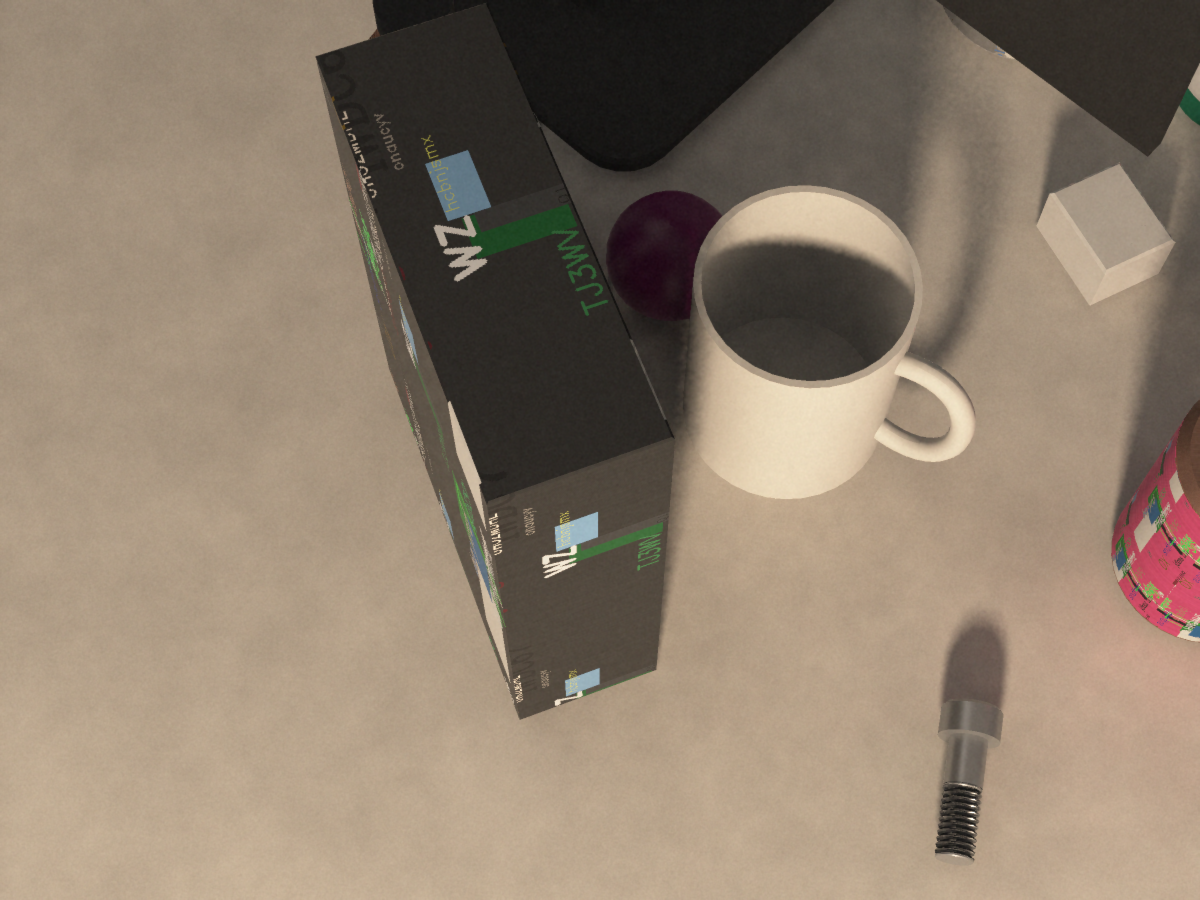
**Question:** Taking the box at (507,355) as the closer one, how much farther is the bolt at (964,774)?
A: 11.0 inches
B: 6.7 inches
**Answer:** B: 6.7 inches

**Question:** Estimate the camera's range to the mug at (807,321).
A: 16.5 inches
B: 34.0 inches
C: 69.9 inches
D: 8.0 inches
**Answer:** B: 34.0 inches

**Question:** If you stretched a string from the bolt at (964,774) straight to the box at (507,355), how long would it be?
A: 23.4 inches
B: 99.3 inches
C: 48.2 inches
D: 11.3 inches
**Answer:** D: 11.3 inches

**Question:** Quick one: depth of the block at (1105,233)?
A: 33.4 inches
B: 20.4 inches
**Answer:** A: 33.4 inches

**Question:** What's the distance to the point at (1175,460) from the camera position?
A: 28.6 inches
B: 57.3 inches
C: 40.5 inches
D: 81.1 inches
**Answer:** A: 28.6 inches

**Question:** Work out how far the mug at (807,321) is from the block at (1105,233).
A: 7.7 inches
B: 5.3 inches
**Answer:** B: 5.3 inches

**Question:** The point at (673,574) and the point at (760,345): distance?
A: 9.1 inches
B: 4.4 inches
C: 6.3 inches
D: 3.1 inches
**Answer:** B: 4.4 inches

